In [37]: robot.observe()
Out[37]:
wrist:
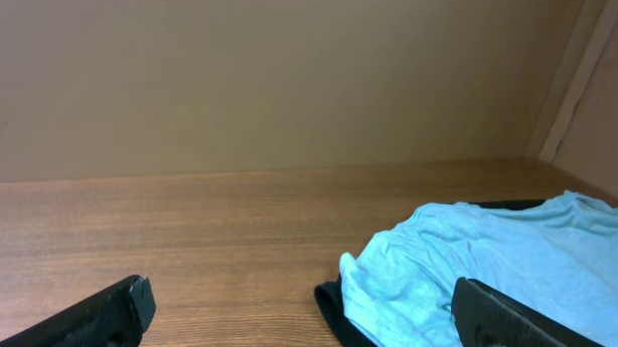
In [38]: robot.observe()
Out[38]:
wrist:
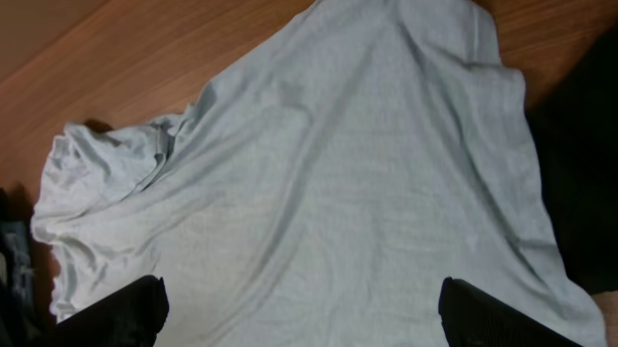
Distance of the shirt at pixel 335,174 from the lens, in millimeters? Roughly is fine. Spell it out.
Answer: Three hundred seventeen millimetres
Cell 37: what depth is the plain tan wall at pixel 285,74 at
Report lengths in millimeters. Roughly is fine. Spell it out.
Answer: Five hundred fifty-five millimetres
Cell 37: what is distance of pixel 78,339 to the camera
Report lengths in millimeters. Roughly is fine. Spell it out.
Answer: Sixty-five millimetres
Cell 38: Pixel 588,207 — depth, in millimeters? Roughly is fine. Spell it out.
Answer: Two hundred forty millimetres
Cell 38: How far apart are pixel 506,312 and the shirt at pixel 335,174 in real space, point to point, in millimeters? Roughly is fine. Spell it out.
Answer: Two hundred forty-nine millimetres
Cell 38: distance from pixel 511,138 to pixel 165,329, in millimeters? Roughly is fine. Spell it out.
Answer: Four hundred forty-six millimetres
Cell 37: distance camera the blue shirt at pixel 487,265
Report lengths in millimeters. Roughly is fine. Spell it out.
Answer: Three hundred seventy-six millimetres
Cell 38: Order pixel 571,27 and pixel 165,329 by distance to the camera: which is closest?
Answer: Pixel 571,27
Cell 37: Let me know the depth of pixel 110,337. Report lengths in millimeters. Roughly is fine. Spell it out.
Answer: Seventy-seven millimetres
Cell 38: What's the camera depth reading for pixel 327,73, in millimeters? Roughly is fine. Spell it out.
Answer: Three hundred thirteen millimetres
